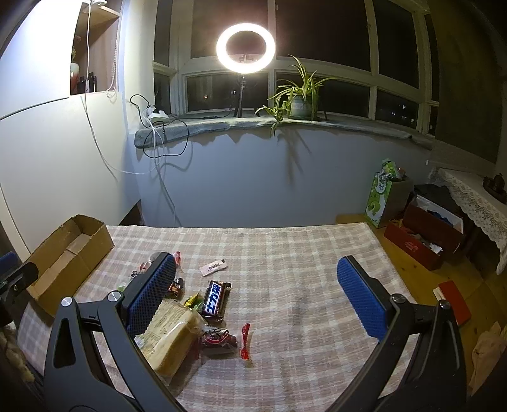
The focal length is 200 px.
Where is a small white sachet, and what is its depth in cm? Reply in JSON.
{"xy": [213, 267], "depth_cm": 33.4}
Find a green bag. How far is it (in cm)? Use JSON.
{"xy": [381, 198], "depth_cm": 75.9}
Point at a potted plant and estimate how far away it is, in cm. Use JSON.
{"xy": [299, 101], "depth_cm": 66.8}
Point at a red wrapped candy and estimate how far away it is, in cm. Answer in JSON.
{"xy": [218, 337], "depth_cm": 19.2}
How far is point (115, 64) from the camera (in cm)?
51.2
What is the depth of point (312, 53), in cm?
117.8
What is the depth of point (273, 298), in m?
0.279
